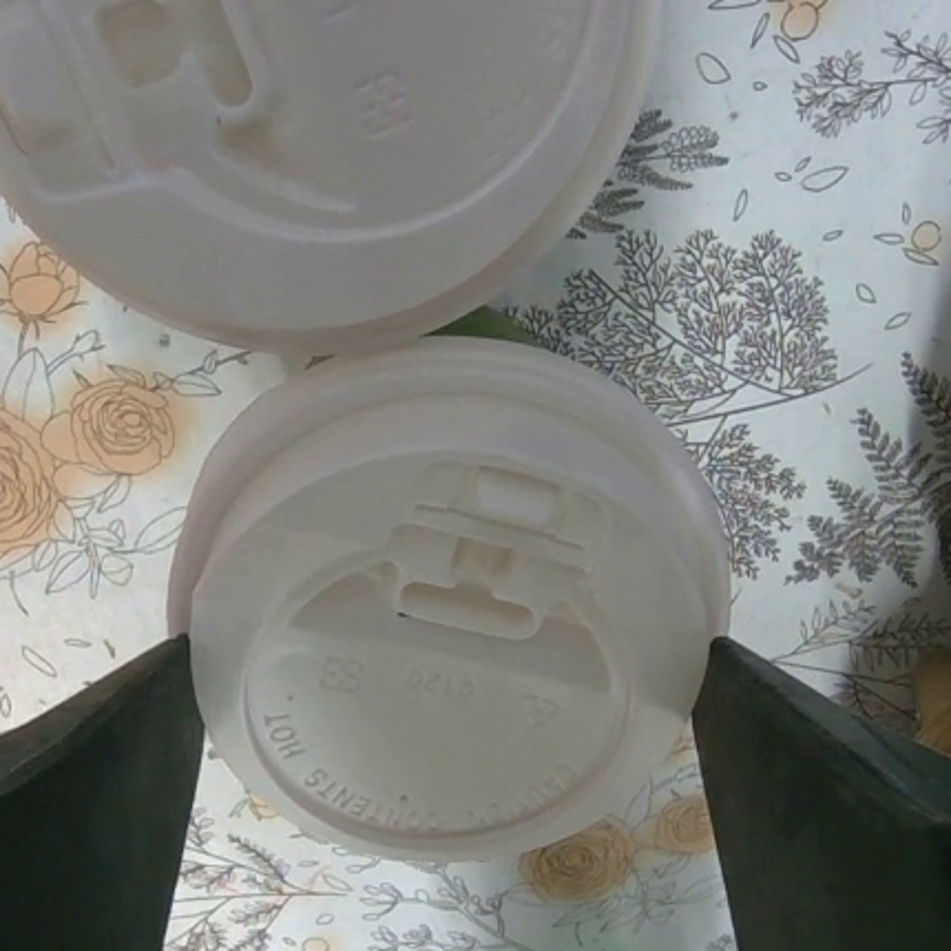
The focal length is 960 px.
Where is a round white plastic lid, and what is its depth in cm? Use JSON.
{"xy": [454, 569], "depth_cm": 13.6}
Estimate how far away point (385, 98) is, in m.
0.112
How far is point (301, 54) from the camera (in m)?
0.110
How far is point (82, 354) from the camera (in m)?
0.239
